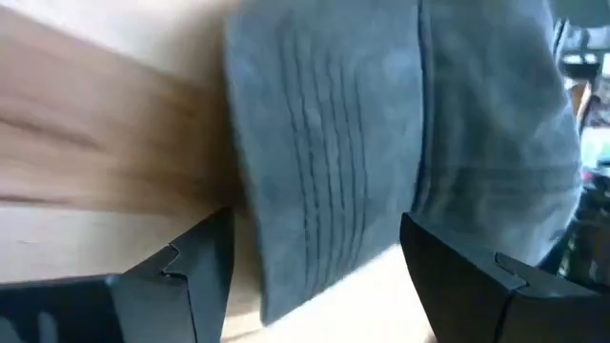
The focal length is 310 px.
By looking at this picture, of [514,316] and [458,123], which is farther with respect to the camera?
[458,123]

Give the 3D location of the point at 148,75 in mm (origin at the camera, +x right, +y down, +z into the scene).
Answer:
(-45, -28, 86)

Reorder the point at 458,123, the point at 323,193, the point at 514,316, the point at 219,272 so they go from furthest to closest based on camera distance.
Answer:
the point at 458,123
the point at 323,193
the point at 219,272
the point at 514,316

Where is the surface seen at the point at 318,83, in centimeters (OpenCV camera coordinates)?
(0.3, -2.7, 9.3)

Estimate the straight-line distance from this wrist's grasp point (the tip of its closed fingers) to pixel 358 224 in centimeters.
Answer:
1.1

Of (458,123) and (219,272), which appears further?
(458,123)

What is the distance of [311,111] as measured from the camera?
93 millimetres

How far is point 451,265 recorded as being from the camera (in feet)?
0.261

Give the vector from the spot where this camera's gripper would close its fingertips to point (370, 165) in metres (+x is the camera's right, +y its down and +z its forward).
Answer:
(0.012, -0.022, 0.000)

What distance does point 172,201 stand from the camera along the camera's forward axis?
0.329ft

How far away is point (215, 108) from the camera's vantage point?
0.337 ft

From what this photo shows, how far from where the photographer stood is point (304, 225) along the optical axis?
0.104 m

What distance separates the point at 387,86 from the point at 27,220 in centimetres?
11.0

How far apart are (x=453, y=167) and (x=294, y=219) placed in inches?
2.85

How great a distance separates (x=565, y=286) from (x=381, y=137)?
65 millimetres

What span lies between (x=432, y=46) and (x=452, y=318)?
0.308ft

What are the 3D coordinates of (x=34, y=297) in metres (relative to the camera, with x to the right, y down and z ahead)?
(-0.031, 0.014, 0.035)

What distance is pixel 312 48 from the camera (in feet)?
0.293

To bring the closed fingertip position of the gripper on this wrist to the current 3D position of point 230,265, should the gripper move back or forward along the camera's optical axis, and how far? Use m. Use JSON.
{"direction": "back", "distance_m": 0.022}

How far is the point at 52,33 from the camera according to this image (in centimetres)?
7.0

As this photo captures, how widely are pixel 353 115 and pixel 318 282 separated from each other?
0.063 meters

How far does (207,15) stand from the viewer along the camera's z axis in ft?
0.306

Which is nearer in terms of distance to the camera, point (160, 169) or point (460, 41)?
point (160, 169)

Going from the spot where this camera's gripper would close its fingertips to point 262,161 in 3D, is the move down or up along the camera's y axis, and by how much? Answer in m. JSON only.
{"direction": "up", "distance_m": 0.023}

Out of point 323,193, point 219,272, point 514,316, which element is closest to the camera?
point 514,316

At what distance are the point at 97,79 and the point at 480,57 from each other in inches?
5.09

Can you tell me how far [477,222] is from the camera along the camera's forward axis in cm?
13.4
